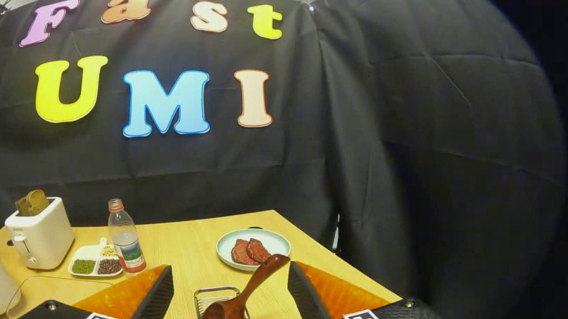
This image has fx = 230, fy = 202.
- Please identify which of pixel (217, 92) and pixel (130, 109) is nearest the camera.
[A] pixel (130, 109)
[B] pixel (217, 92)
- [A]
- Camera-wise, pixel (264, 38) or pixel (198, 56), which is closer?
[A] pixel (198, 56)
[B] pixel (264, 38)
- [A]
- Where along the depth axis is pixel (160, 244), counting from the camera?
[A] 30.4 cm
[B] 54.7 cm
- [B]
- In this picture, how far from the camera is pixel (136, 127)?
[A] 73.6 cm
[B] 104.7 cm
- [A]
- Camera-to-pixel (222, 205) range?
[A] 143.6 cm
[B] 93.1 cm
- [B]
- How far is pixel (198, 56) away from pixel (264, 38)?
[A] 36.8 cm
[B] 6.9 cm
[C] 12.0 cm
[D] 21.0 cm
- [A]
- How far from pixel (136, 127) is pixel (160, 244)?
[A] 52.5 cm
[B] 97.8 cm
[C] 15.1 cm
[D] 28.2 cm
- [A]
